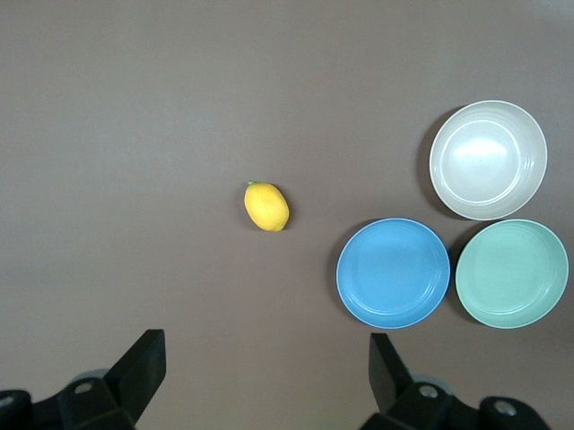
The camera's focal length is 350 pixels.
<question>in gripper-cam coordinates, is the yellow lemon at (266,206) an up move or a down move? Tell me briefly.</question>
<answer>Camera frame says up.</answer>
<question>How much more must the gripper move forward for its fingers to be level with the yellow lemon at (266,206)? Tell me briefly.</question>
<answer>Still 38.7cm.</answer>
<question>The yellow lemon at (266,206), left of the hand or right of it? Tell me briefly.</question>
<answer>Looks like left.</answer>
